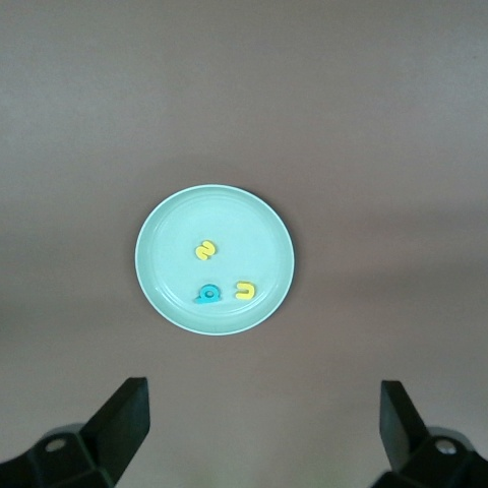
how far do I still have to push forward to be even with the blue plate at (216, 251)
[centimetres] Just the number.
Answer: 36
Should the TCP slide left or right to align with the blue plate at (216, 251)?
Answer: left
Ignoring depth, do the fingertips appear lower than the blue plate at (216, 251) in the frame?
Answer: yes
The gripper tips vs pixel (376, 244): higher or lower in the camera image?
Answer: lower
